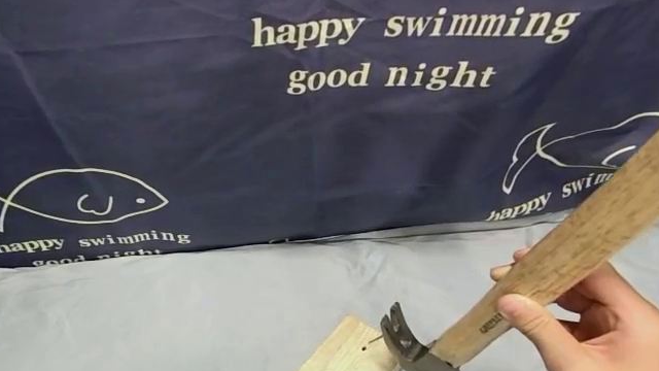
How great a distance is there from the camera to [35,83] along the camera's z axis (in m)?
0.416

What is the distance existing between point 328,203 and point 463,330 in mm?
246

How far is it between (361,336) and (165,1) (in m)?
0.390

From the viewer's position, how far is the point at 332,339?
500mm

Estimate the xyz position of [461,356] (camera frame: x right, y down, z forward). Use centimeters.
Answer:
(10.8, 15.5, 38.4)

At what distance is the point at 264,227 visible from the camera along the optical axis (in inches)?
23.72

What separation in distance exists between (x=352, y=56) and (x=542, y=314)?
28.0 centimetres

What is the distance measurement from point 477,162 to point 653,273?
293 mm

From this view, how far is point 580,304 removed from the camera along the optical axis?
0.336m

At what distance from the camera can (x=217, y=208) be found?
1.883 ft

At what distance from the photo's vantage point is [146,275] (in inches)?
24.29

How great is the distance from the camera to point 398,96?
47.1cm

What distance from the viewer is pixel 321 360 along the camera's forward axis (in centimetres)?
47.9

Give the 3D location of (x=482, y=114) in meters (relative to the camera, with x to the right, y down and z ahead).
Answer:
(0.142, -0.071, 0.479)

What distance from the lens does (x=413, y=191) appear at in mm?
551

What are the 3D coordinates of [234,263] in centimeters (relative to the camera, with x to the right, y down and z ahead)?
(-12.8, 11.6, 63.0)
